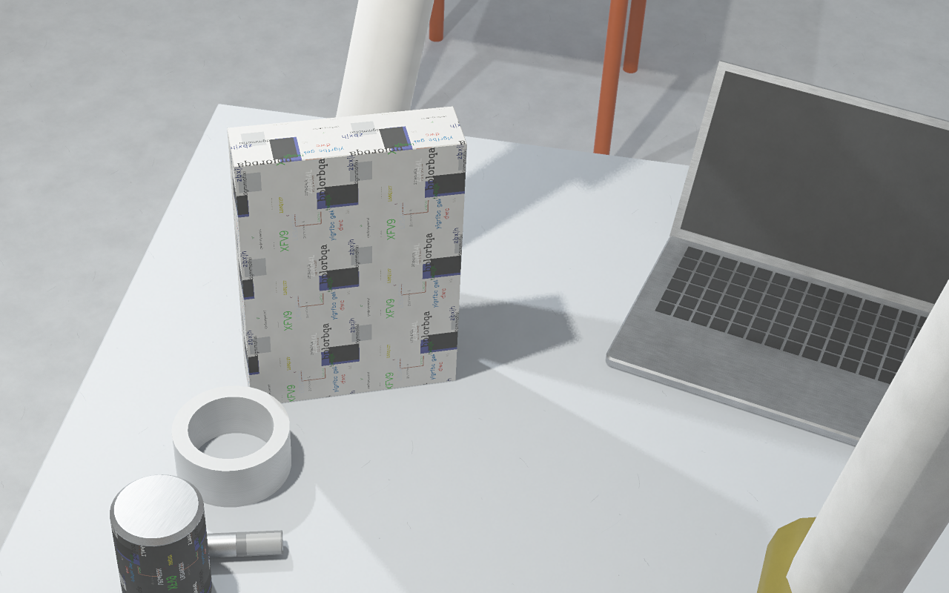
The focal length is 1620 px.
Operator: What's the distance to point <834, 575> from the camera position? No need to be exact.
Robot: 114 centimeters
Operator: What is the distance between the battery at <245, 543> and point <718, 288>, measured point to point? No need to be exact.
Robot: 57 centimeters
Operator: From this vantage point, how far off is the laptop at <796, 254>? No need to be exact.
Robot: 168 centimeters
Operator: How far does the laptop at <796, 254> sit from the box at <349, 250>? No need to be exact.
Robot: 51 centimeters
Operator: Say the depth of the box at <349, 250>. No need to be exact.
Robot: 142 centimeters
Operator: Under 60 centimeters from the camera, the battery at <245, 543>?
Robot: no
